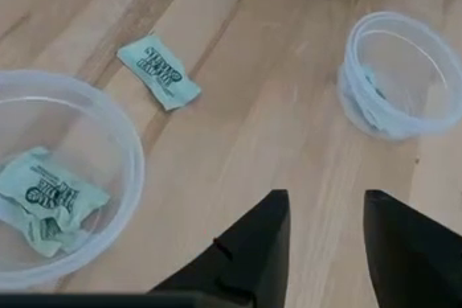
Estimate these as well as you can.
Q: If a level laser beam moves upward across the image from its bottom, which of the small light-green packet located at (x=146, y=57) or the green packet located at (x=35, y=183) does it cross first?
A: The green packet.
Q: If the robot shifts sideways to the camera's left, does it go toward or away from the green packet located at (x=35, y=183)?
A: Toward.
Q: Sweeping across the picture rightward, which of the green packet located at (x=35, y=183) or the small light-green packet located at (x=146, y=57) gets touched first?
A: The green packet.
